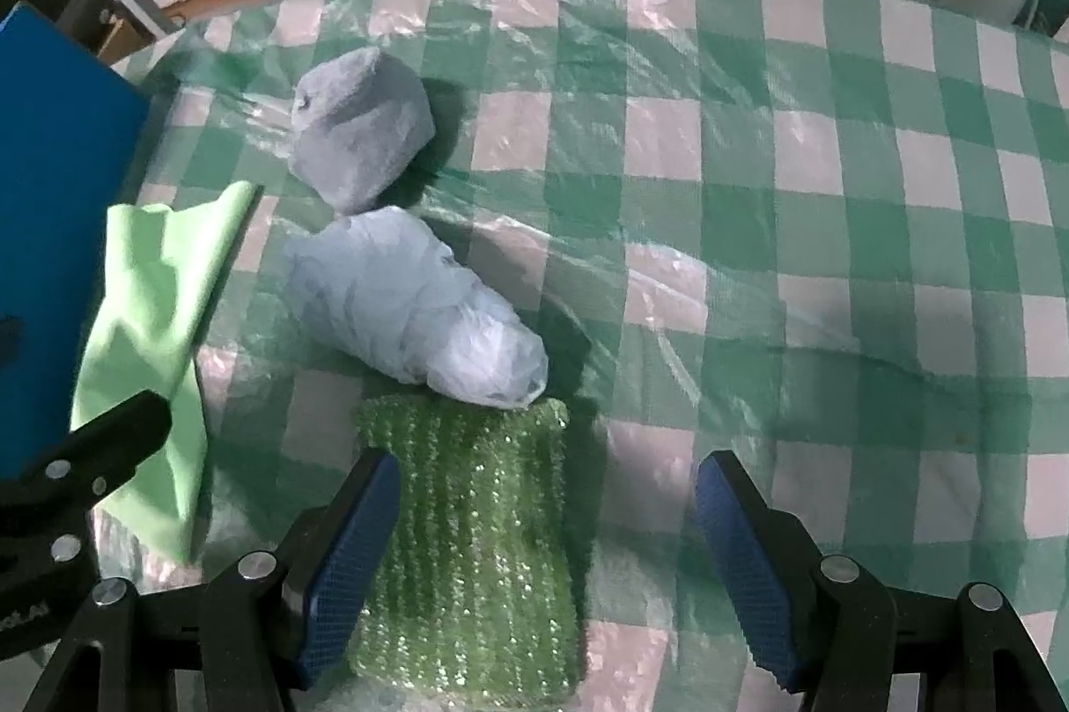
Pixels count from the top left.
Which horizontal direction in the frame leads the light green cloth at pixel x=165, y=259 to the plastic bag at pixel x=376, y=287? right
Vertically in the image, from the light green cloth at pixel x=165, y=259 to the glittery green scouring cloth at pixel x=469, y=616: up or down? down
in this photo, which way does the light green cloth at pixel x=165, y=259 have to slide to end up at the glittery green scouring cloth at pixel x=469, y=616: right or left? right
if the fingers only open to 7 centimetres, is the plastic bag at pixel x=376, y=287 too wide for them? no
